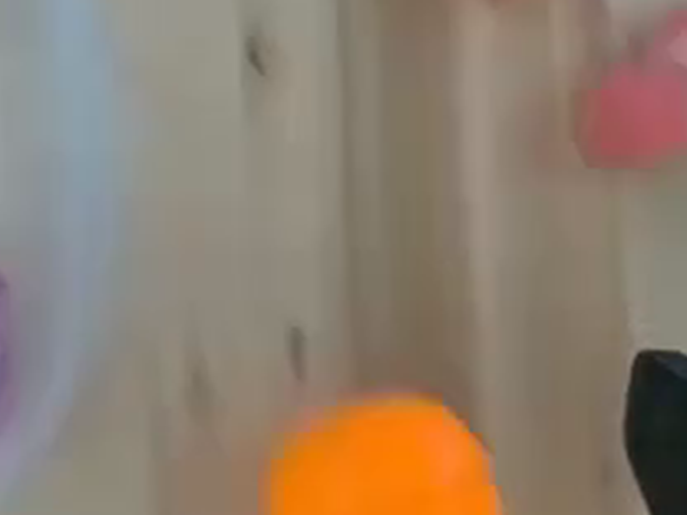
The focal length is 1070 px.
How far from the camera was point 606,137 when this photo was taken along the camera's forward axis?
29.4cm

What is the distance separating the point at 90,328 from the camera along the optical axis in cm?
25.7

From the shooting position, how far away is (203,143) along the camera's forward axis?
0.27 meters

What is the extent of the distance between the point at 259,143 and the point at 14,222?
0.07 meters

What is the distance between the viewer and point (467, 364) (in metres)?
0.29

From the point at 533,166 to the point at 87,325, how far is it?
0.419ft

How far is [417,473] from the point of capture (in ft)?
0.77

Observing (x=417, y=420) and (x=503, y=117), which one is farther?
(x=503, y=117)

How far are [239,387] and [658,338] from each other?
0.389 feet

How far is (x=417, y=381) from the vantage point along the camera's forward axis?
0.930 ft

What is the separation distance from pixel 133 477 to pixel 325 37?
12.3 cm

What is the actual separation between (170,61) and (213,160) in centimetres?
2.8

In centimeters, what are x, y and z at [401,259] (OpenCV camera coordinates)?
(1.4, 0.0, 28.5)

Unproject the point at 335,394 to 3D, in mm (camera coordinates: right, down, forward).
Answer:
(-3, 35, 276)

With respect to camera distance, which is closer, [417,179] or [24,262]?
[24,262]

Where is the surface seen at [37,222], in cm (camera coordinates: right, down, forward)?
(-7.5, -0.8, 25.4)

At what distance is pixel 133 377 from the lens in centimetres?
25.9

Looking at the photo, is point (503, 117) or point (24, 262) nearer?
point (24, 262)

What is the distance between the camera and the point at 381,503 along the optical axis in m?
0.23

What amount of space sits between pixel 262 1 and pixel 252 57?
15mm

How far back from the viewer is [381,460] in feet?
0.76
